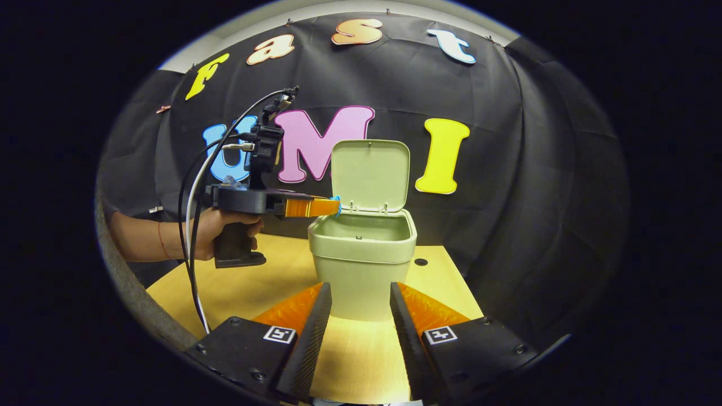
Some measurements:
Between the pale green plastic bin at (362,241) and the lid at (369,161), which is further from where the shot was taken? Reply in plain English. Between the pale green plastic bin at (362,241) and the lid at (369,161), the one that lies farther from the camera is the lid.
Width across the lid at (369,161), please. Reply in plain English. The real width of the lid at (369,161) is roughly 20 centimeters.
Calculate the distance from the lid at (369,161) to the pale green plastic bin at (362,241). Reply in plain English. Taking depth into account, the lid at (369,161) and the pale green plastic bin at (362,241) are 24 centimeters apart.
